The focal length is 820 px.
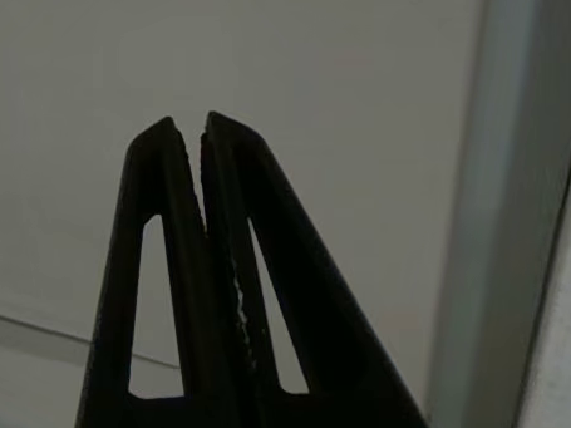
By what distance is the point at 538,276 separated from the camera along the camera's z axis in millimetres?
284

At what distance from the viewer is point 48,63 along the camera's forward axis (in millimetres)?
296

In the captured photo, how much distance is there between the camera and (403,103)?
26.6cm

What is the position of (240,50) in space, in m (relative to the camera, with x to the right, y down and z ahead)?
(-0.017, -0.055, 0.272)

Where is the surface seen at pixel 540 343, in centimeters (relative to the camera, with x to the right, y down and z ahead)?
(8.0, 4.2, 28.7)

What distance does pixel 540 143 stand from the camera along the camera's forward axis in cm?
26.1

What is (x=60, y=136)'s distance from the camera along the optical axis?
31.3 cm

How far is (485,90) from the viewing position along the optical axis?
257mm

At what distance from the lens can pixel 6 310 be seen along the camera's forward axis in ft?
1.25

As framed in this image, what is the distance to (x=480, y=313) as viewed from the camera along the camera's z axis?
0.993 ft

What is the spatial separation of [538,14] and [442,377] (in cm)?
14.2

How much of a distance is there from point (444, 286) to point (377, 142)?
59 millimetres

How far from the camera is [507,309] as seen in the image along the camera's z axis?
0.30 metres

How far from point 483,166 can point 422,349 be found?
0.08 m

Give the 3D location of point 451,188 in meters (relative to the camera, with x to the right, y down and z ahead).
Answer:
(0.051, -0.009, 0.278)

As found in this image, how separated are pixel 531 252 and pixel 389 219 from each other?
4.5 cm
